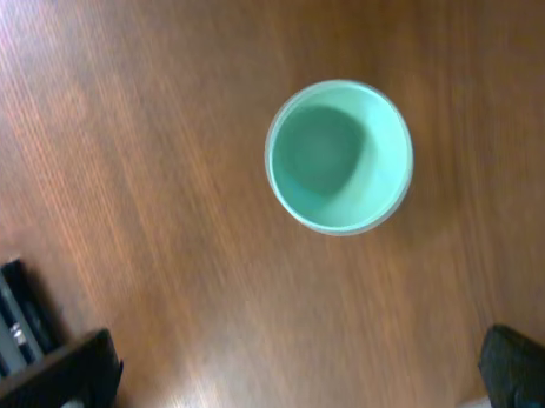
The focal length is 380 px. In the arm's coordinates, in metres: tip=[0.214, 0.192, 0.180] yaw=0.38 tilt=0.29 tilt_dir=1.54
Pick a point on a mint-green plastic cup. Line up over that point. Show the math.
Mint-green plastic cup: pixel (338, 141)
Where the gripper would land: (272, 208)
Error right in the picture ≈ 0.047 m
Error up in the picture ≈ 0.049 m
Picture right, in the arm's axes = (cos(yaw), sin(yaw)) = (cos(0.38), sin(0.38)) = (0.929, 0.371)
Picture up, in the arm's axes = (-sin(yaw), cos(yaw)) = (-0.371, 0.929)
Move = error right · picture right + error up · picture up = 0.047 · (0.929, 0.371) + 0.049 · (-0.371, 0.929) = (0.025, 0.063) m
New position = tip + move = (0.214, 0.192) + (0.025, 0.063) = (0.239, 0.255) m
Length of the move = √(0.025² + 0.063²) = 0.068 m
Lined up before moving (within 0.02 m)? 0.068 ≥ 0.02, so no
